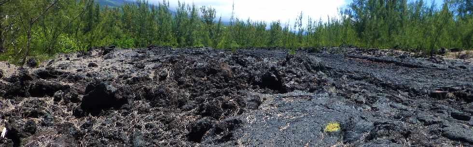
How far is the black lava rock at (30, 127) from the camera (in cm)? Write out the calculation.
Edges: (30, 119), (30, 133)
Physical size ~ 16.6 cm
Size in pixels = 133 - 119 = 14 px
Focal length ~ 290 px
Depth = focal length * physical size / size in pixels = 290 * 16.6 / 14 = 343.9 cm
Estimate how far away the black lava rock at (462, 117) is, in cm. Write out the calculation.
Edges: (450, 114), (471, 117)
Physical size ~ 28.2 cm
Size in pixels = sqrt((471 - 450)**2 + (117 - 114)**2) = 21 px
Depth = focal length * physical size / size in pixels = 290 * 28.2 / 21 = 389.4 cm
